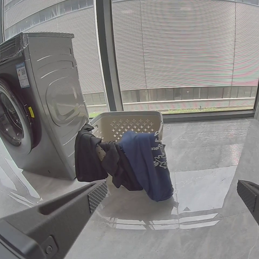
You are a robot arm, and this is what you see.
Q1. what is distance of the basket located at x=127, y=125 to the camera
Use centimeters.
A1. Seen from the camera, the basket located at x=127, y=125 lies at a depth of 84 cm.

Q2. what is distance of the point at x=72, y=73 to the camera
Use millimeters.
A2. The point at x=72, y=73 has a depth from the camera of 858 mm.

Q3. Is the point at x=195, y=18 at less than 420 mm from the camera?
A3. No.

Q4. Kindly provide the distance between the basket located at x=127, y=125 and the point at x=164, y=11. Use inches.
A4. As the crow flies, the basket located at x=127, y=125 to the point at x=164, y=11 is 38 in.

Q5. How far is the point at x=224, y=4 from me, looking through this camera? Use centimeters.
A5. The camera is separated from the point at x=224, y=4 by 71 cm.

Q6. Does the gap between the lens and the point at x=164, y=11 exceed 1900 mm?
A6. No.

